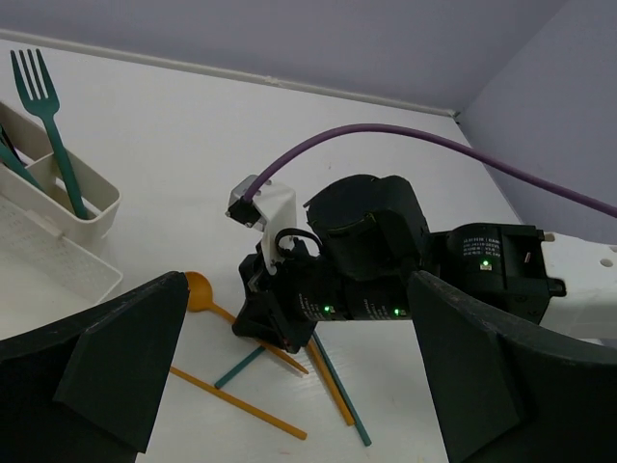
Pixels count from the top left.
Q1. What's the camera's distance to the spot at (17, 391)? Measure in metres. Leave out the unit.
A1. 0.065

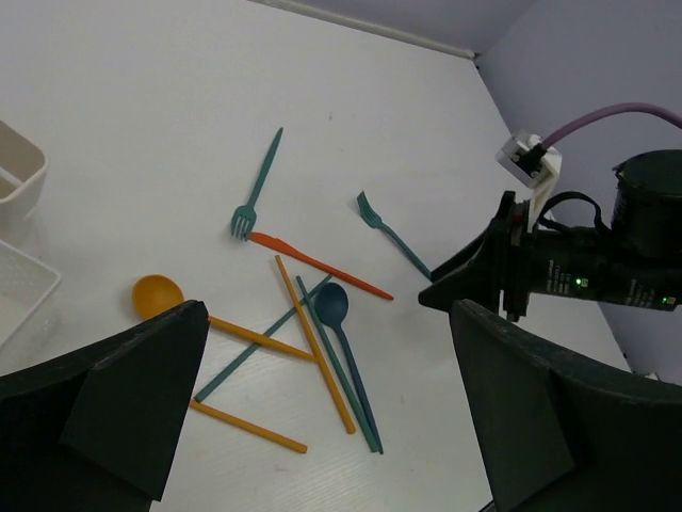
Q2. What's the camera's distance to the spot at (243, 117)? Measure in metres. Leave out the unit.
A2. 0.482

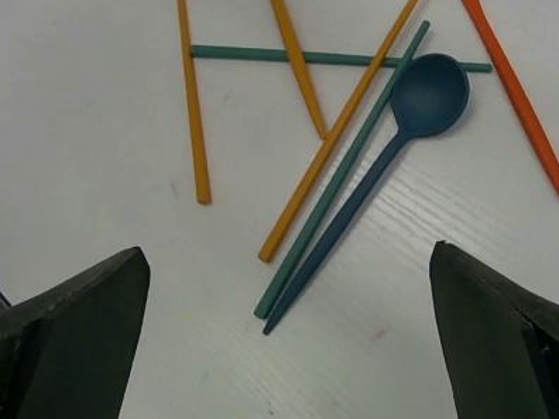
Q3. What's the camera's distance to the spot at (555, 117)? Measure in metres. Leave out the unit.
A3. 0.273

